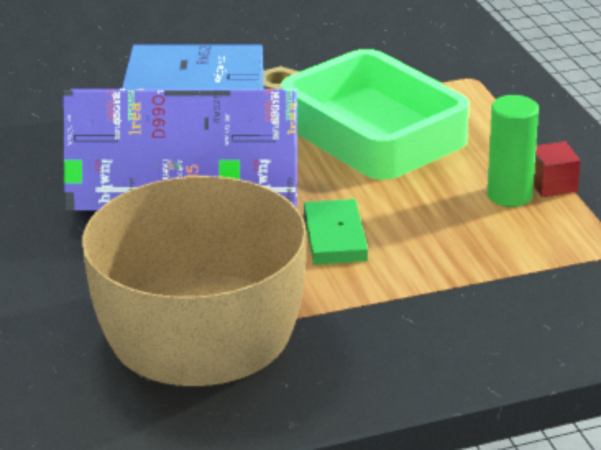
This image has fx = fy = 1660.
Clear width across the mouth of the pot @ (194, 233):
5.0 inches
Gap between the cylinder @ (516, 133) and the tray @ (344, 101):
2.1 inches
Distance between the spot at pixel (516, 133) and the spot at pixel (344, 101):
7.6 inches
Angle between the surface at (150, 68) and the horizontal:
0 degrees
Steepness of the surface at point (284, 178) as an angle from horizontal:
62 degrees
